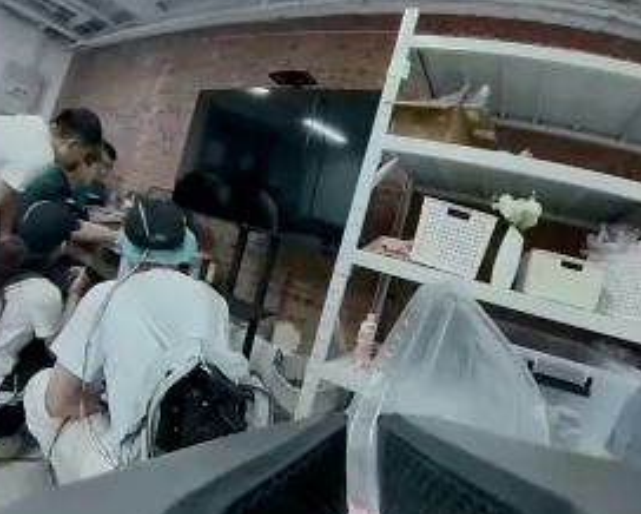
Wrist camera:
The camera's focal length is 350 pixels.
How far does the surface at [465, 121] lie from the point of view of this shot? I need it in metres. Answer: 1.18 m
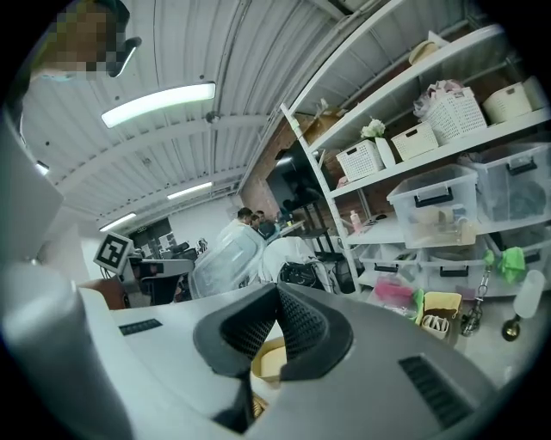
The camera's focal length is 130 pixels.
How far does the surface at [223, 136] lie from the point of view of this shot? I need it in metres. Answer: 2.26 m
